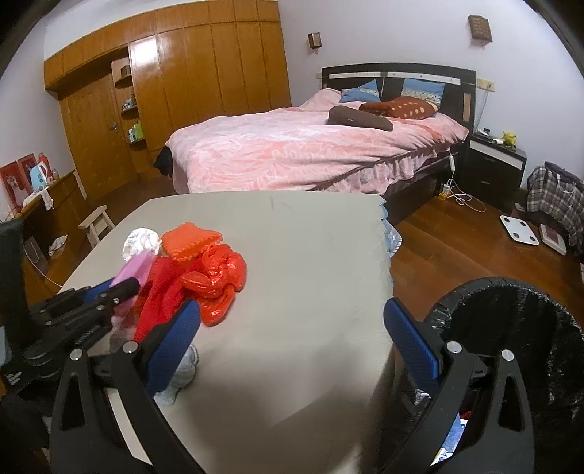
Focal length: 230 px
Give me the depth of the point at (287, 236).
roughly 31.3cm
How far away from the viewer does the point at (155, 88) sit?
roughly 195.7cm
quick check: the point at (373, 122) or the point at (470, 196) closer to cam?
the point at (373, 122)
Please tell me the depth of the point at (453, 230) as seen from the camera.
roughly 101.8cm
